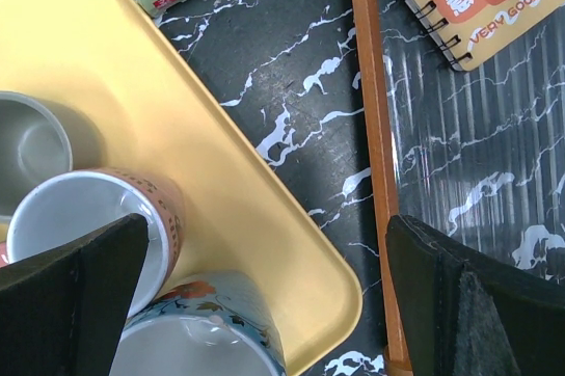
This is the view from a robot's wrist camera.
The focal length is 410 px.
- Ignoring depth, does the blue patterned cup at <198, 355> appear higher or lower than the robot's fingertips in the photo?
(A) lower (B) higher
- A
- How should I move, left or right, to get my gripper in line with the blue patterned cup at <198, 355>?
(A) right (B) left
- B
